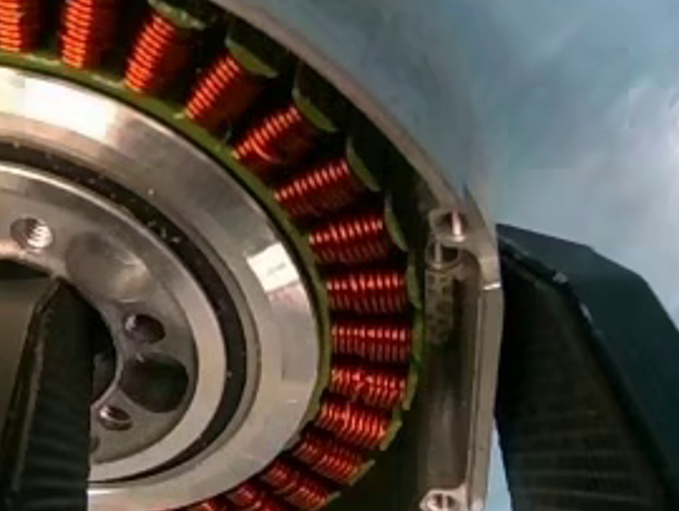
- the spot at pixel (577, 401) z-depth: 8.1 cm.
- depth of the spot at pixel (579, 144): 11.9 cm.
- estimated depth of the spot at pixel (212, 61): 8.3 cm.
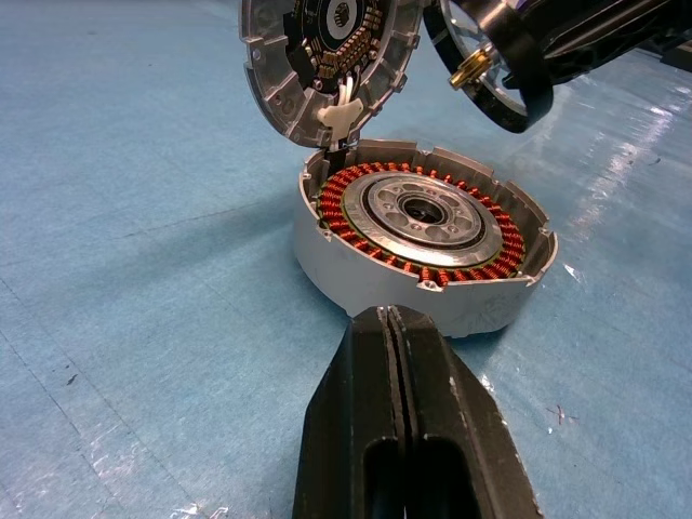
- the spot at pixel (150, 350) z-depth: 12.0 cm.
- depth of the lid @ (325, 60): 14.4 cm.
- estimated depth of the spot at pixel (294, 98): 13.9 cm.
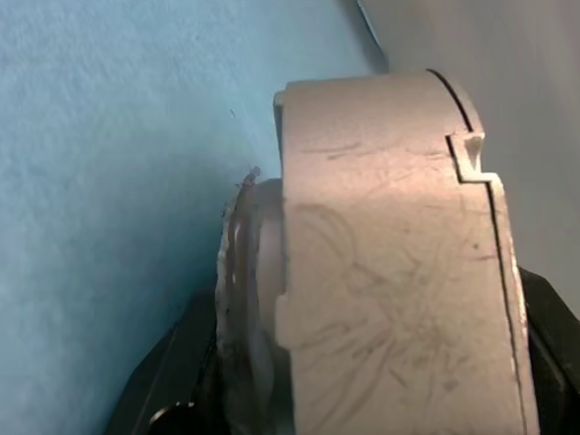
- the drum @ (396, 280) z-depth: 6.1 cm.
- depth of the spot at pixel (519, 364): 5.9 cm.
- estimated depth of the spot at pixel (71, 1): 10.0 cm.
